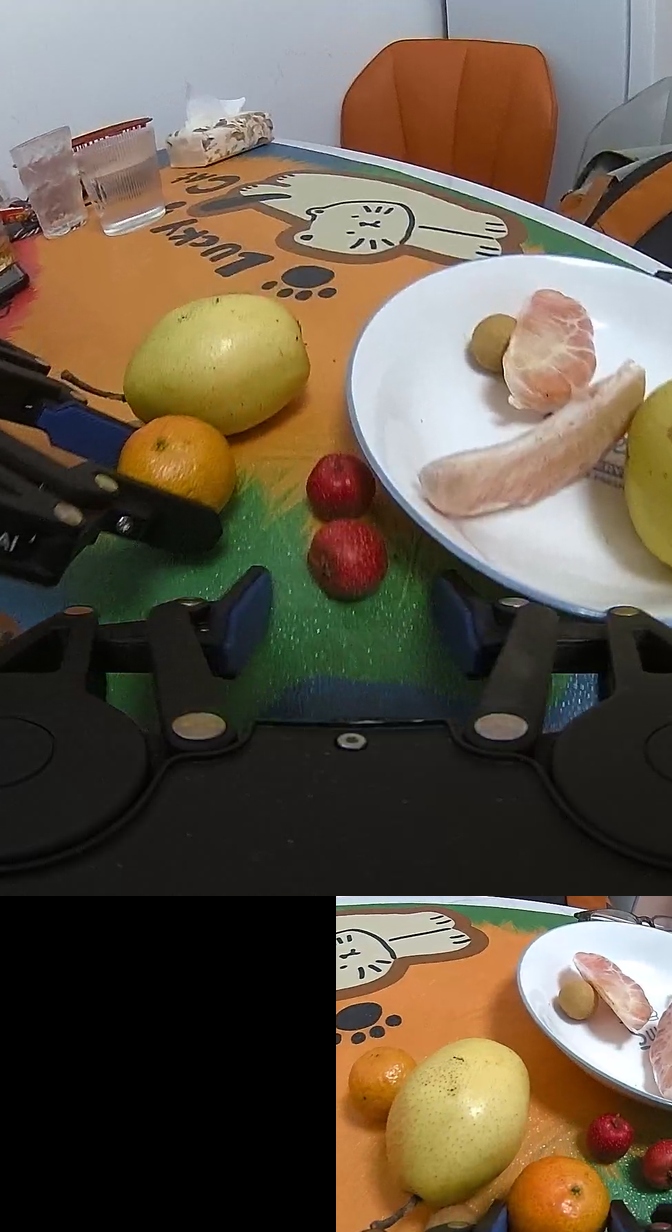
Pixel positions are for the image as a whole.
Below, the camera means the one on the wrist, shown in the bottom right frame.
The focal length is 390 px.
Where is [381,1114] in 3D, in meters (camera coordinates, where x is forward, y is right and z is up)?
(0.192, -0.064, -0.025)

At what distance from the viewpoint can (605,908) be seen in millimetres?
603

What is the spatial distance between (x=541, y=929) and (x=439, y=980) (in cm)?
13.3

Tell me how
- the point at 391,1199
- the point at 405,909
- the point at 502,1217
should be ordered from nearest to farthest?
1. the point at 502,1217
2. the point at 391,1199
3. the point at 405,909

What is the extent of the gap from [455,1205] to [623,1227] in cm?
7.2

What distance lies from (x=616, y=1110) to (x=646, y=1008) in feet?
0.24

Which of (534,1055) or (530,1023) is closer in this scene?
(534,1055)

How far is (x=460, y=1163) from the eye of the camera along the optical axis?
0.468ft

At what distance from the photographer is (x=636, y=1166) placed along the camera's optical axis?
193 millimetres

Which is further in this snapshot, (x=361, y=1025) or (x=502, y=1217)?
(x=361, y=1025)

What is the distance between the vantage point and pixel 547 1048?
0.25 meters

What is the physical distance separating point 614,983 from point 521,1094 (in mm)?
124

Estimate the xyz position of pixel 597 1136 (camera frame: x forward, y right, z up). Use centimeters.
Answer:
(18.7, 4.7, -3.6)

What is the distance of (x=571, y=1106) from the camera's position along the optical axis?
220 mm

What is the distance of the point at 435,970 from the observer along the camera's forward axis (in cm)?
31.2

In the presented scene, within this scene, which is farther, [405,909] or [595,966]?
[405,909]

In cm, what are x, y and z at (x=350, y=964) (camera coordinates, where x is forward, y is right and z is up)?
(31.9, -13.8, 9.1)

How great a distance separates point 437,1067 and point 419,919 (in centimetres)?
27.9

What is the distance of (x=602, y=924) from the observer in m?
0.30

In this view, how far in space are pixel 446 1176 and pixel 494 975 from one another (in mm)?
202

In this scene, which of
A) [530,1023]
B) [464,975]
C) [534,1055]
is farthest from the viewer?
[464,975]

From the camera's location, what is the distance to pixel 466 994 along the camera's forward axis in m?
0.29

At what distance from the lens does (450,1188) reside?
144mm
